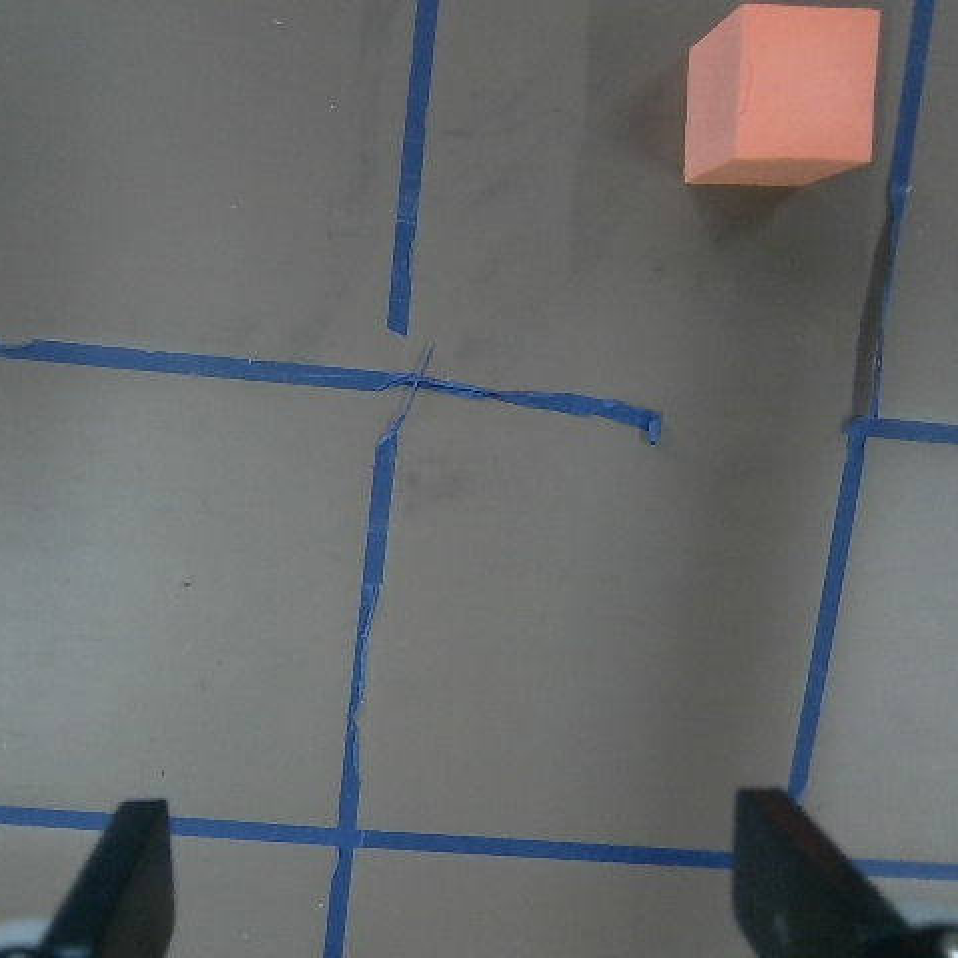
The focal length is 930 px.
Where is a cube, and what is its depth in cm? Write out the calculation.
Position in the image: (779, 74)
Edge pixels: (687, 92), (874, 99)
Span in the image = sqrt((874 - 687)^2 + (99 - 92)^2) = 187 px
True span: about 8.2 cm
Depth = focal length * true span / span in the image = 930 * 8.2 / 187 = 40.8 cm
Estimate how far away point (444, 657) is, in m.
0.478
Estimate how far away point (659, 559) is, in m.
0.476
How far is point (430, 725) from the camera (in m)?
0.483
